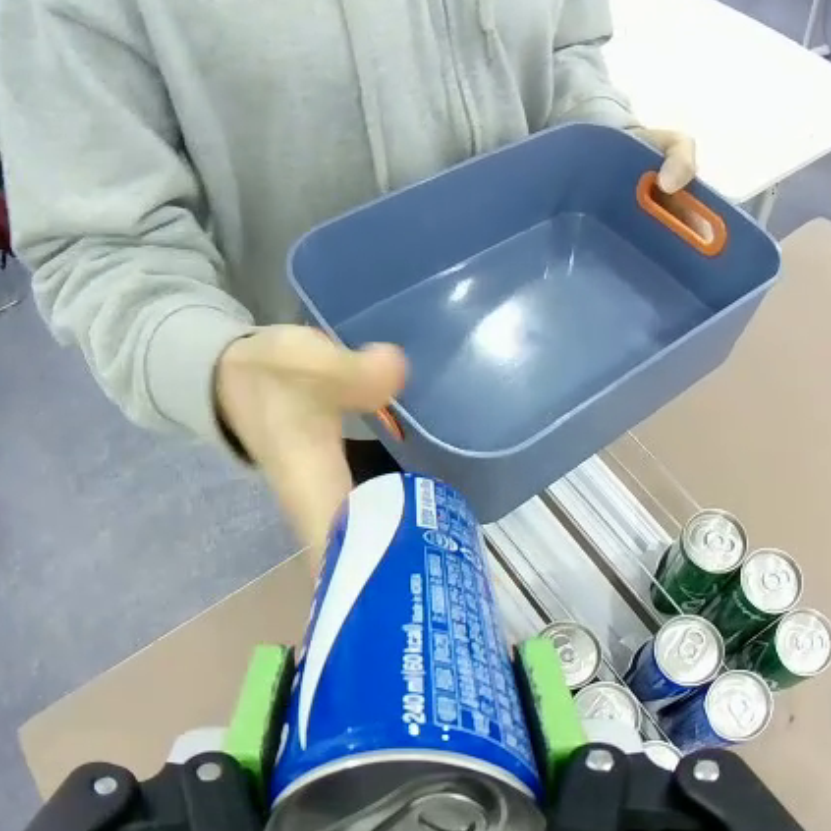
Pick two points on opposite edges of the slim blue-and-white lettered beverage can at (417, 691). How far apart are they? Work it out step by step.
Real size ≈ 4.1 cm
Endpoints: (294, 685), (518, 696)
Size in the image = sqrt((518 - 294)^2 + (696 - 685)^2) = 224 px
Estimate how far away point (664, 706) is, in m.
0.507
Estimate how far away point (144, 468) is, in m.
1.781
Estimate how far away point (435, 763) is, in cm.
9.6
